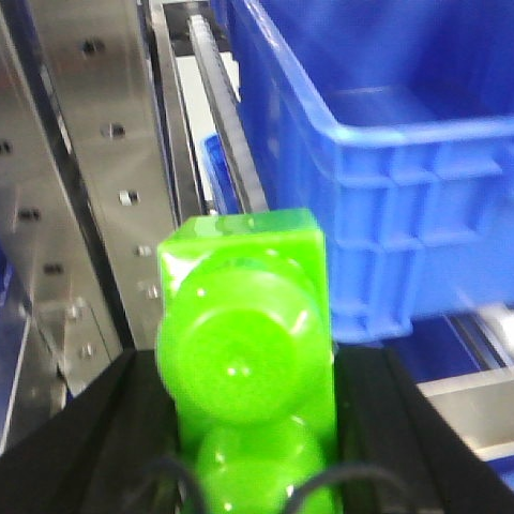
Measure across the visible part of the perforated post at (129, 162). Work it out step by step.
Real span: about 5.1 cm
Endpoints: (82, 176), (163, 153)
Apparent span = sqrt((163 - 82)^2 + (176 - 153)^2) = 84 px
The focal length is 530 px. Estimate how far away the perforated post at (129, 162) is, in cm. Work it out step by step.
Depth = focal length * real span / apparent span = 530 * 5.1 / 84 = 32.2 cm
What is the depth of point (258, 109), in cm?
51.6
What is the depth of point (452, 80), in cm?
71.6
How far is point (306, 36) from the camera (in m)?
0.662
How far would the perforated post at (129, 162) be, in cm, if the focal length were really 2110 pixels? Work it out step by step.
Depth = focal length * real span / apparent span = 2110 * 5.1 / 84 = 128.1 cm
